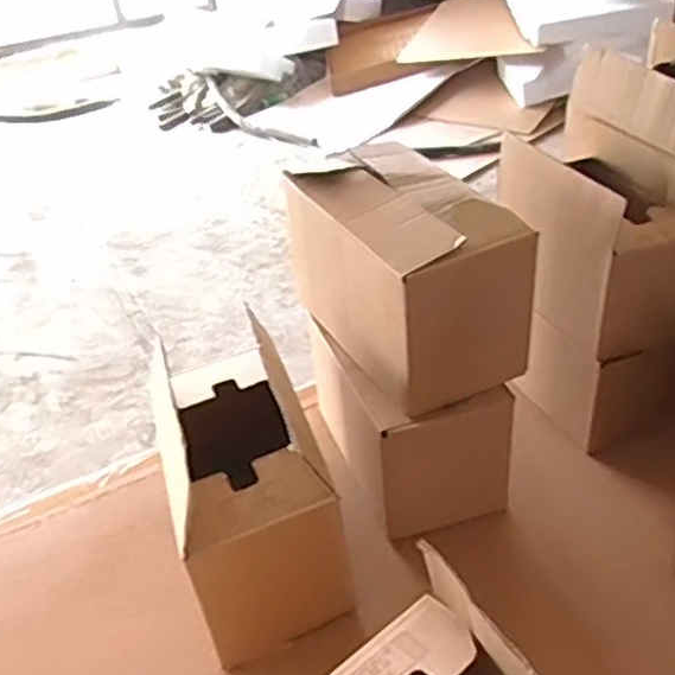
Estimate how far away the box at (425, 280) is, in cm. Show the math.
Opposite edges: (410, 150), (411, 417)
True size ≈ 25.3 cm
Apparent size = √((411 - 410)² + (417 - 150)²) = 267 px
Focal length ≈ 780 px
Depth = focal length × true size / apparent size = 780 × 25.3 / 267 = 73.9 cm
